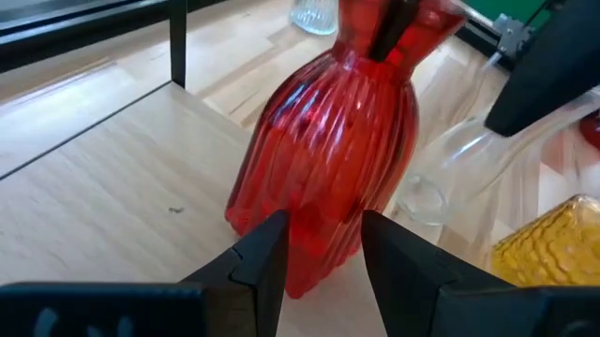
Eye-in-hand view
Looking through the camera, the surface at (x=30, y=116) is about 19 centimeters away.
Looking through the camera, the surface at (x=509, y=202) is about 30 centimeters away.
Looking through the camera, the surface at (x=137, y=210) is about 14 centimeters away.
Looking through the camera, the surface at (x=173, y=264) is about 13 centimeters away.
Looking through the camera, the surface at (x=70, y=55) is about 23 centimeters away.
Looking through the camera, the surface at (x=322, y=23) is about 37 centimeters away.
